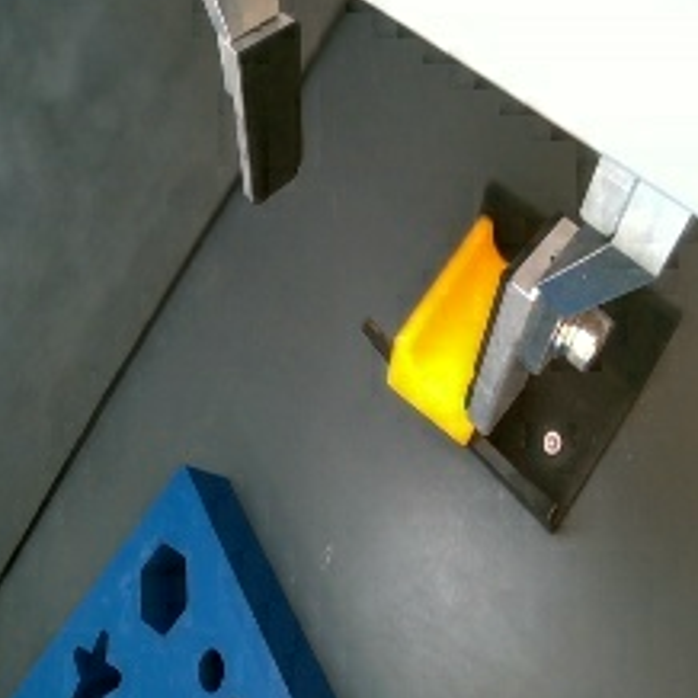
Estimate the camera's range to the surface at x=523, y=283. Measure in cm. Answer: 10.4 cm
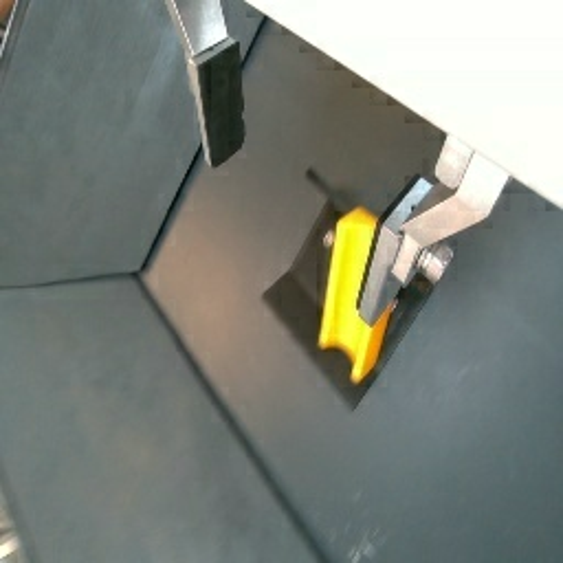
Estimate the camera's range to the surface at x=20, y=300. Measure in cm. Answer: 43.9 cm
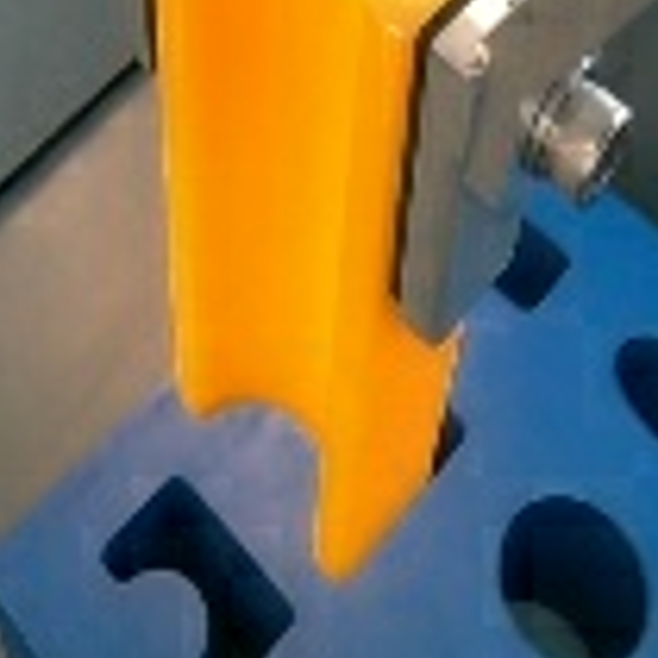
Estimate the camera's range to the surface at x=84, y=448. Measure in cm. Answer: 35.0 cm
